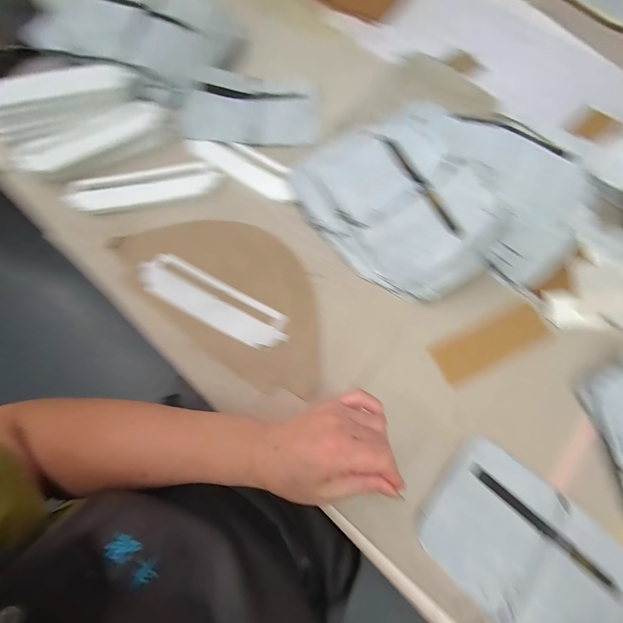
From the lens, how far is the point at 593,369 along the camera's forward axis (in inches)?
13.56

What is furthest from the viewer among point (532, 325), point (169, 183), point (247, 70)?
point (247, 70)

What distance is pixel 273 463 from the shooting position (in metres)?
0.244

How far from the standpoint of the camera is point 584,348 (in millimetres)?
354

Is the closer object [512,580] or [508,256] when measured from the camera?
[512,580]

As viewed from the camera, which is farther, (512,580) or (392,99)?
(392,99)

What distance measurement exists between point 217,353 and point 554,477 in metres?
0.383

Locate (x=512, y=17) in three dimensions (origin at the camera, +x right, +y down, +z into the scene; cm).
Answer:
(34.4, -50.3, 51.7)

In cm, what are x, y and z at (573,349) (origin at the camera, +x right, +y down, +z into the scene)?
(30.5, 4.4, 35.3)

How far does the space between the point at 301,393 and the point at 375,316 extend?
0.124 metres

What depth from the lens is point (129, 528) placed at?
0.682 ft

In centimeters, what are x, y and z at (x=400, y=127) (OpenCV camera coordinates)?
(11.7, -24.2, 39.7)

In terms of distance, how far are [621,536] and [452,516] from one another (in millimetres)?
164

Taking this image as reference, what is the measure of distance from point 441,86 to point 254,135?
284 millimetres

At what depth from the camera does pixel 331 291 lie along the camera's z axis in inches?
14.61

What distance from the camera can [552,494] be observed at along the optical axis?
0.312 m

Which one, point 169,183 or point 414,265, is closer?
point 414,265

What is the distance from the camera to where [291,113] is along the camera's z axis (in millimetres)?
454

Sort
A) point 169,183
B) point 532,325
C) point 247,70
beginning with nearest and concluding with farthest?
point 532,325, point 169,183, point 247,70

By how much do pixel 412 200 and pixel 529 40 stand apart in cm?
42.0

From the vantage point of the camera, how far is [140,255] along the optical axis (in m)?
0.390

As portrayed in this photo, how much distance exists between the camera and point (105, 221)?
411 mm

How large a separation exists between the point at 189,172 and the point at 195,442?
34.0 cm
